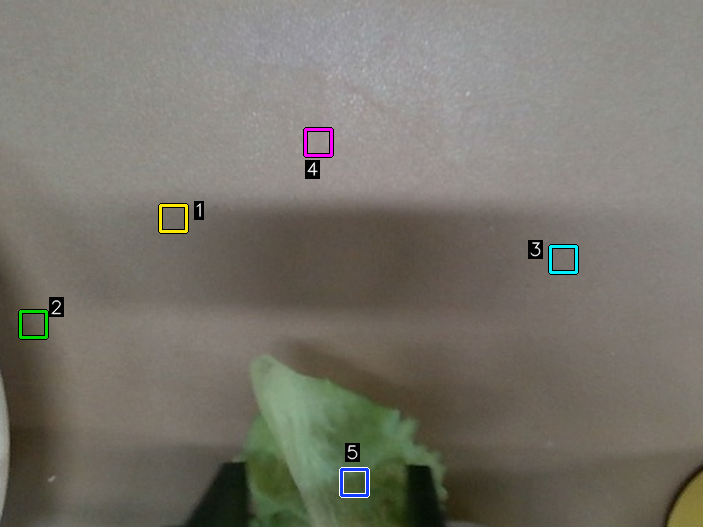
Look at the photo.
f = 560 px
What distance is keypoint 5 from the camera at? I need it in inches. 5.7 inches
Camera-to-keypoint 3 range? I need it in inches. 6.2 inches
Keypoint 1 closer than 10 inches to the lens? yes
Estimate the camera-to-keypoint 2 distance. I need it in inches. 6.6 inches
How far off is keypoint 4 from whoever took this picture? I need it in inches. 6.1 inches
